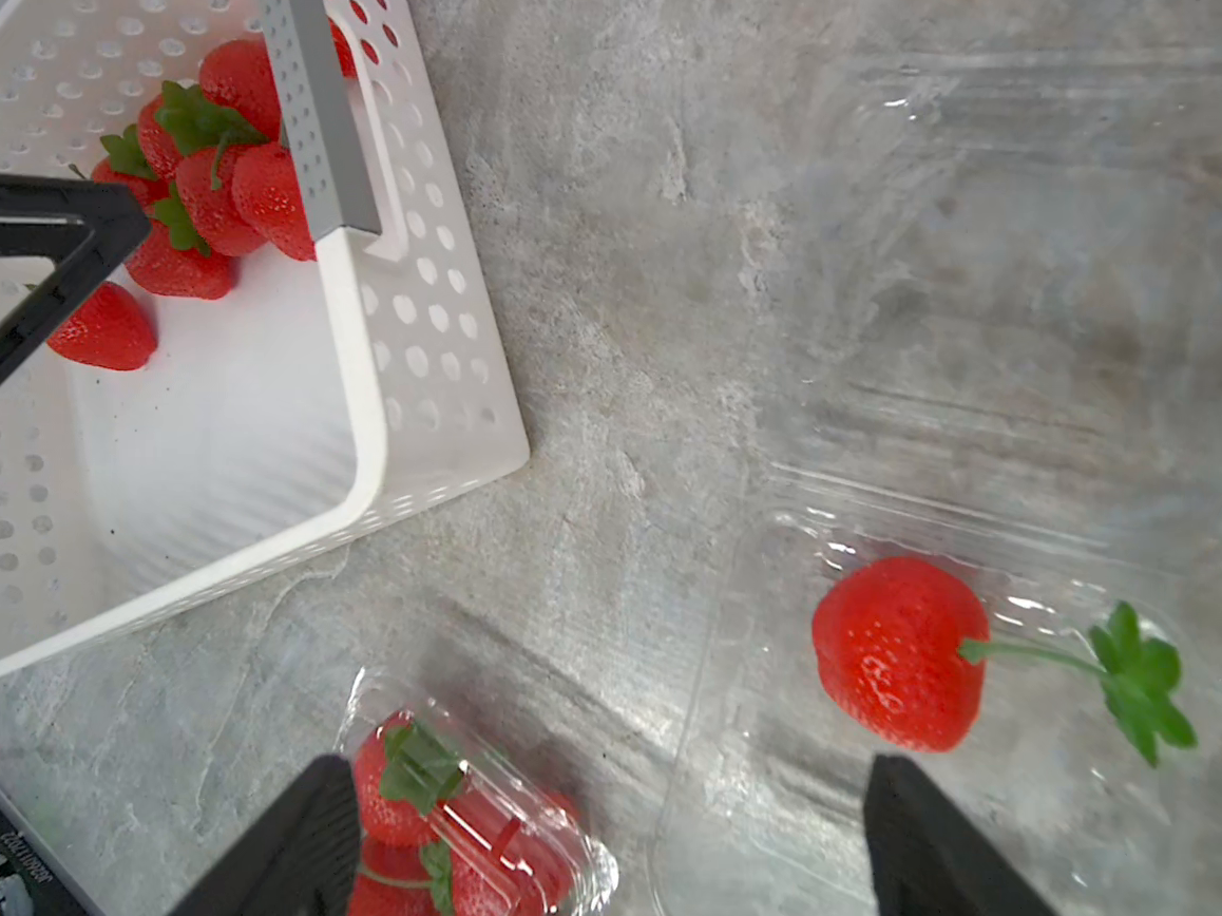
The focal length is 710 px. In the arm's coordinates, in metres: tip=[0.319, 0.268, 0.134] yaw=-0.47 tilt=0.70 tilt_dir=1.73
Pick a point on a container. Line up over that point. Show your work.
Container: pixel (510, 844)
Where the gripper would land: (814, 613)
Error right in the picture ≈ -0.079 m
Error up in the picture ≈ -0.061 m
Picture right, in the arm's axes = (cos(yaw), sin(yaw)) = (cos(-0.47), sin(-0.47)) = (0.892, -0.453)
Picture up, in the arm's axes = (-sin(yaw), cos(yaw)) = (0.453, 0.892)
Move = error right · picture right + error up · picture up = -0.079 · (0.892, -0.453) + (-0.061) · (0.453, 0.892) = (-0.098, -0.019) m
Goal = tip + move = (0.319, 0.268) + (-0.098, -0.019) = (0.221, 0.249) m
Length of the move = √((-0.098)² + (-0.019)²) = 0.100 m
Lined up to begin with (within 0.02 m)? 0.100 ≥ 0.02, so no
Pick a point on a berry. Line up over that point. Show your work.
Berry: pixel (109, 334)
Where the gripper would land: (814, 613)
Error right in the picture ≈ -0.309 m
Error up in the picture ≈ 0.091 m
Picture right, in the arm's axes = (cos(yaw), sin(yaw)) = (cos(-0.47), sin(-0.47)) = (0.892, -0.453)
Picture up, in the arm's axes = (-sin(yaw), cos(yaw)) = (0.453, 0.892)
Move = error right · picture right + error up · picture up = -0.309 · (0.892, -0.453) + 0.091 · (0.453, 0.892) = (-0.234, 0.221) m
Goal = tip + move = (0.319, 0.268) + (-0.234, 0.221) = (0.085, 0.489) m
Length of the move = √((-0.234)² + 0.221²) = 0.322 m
Lined up to begin with (within 0.02 m)? 0.322 ≥ 0.02, so no
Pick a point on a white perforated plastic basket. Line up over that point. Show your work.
White perforated plastic basket: pixel (320, 408)
Where the gripper would land: (814, 613)
Error right in the picture ≈ -0.199 m
Error up in the picture ≈ 0.058 m
Picture right, in the arm's axes = (cos(yaw), sin(yaw)) = (cos(-0.47), sin(-0.47)) = (0.892, -0.453)
Picture up, in the arm's axes = (-sin(yaw), cos(yaw)) = (0.453, 0.892)
Move = error right · picture right + error up · picture up = -0.199 · (0.892, -0.453) + 0.058 · (0.453, 0.892) = (-0.151, 0.142) m
Goal = tip + move = (0.319, 0.268) + (-0.151, 0.142) = (0.168, 0.410) m
Length of the move = √((-0.151)² + 0.142²) = 0.207 m
Lined up to begin with (within 0.02 m)? 0.207 ≥ 0.02, so no
